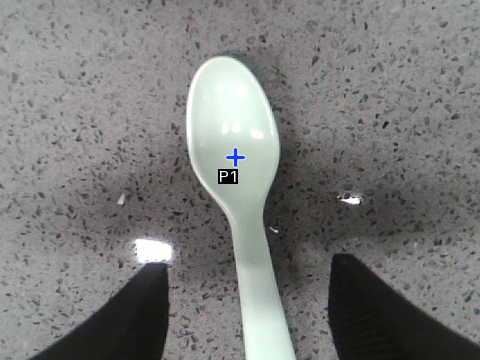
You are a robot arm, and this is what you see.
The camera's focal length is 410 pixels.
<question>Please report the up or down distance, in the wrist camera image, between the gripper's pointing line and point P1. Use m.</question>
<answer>Up by 0.023 meters</answer>
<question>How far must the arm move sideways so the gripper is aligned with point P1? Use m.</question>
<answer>Left by 0.004 meters</answer>
